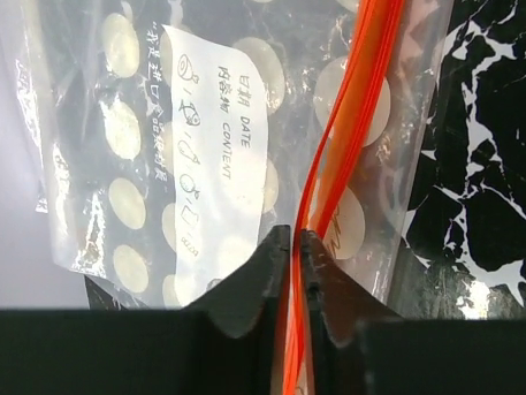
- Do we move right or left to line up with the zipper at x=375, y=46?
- Right.
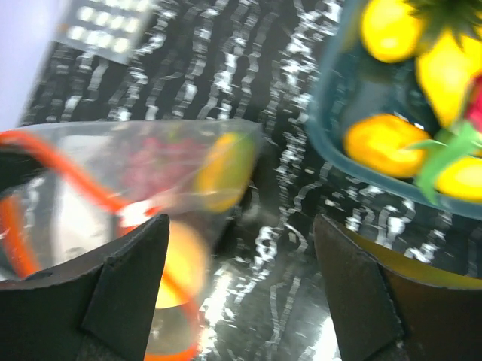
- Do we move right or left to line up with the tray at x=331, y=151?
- Right.
